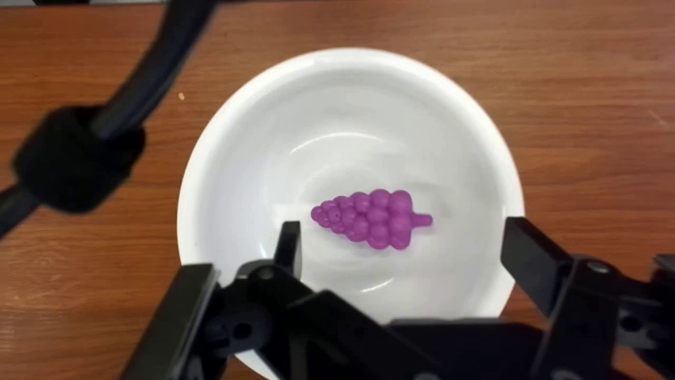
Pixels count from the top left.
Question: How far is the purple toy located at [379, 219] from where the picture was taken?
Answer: It's roughly 11.2 inches from the lens.

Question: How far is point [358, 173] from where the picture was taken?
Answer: It's roughly 12.1 inches from the lens.

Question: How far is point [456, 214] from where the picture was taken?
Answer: It's roughly 10.9 inches from the lens.

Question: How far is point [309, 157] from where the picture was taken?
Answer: It's roughly 11.9 inches from the lens.

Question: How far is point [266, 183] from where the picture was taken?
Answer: It's roughly 11.7 inches from the lens.

